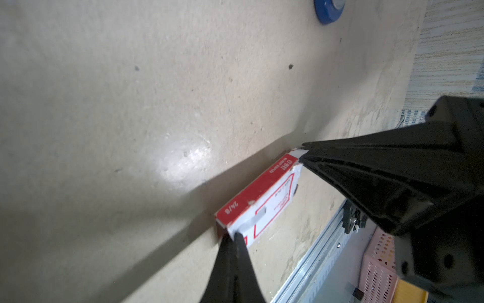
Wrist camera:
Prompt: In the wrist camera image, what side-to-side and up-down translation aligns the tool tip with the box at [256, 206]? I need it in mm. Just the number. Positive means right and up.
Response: (15, 14)

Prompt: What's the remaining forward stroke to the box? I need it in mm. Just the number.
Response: 12

